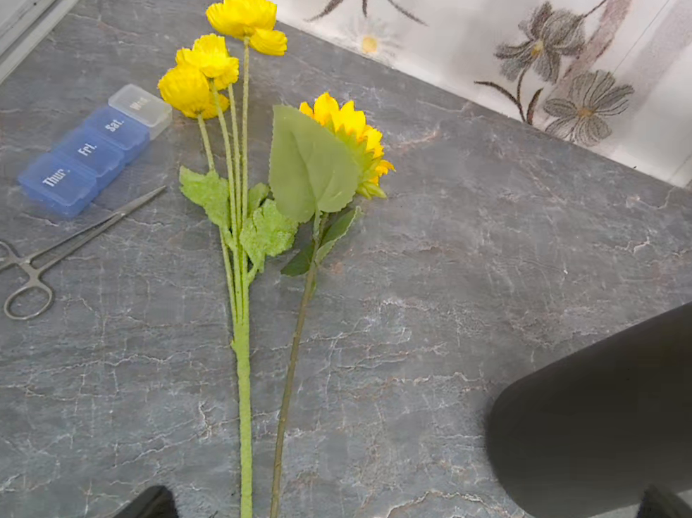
In a selfie-style mirrored version of this photo, is the black vase on the right side?

No.

Scanning the camera image from right to left, does the black vase show up earlier than the gripper?

Yes.

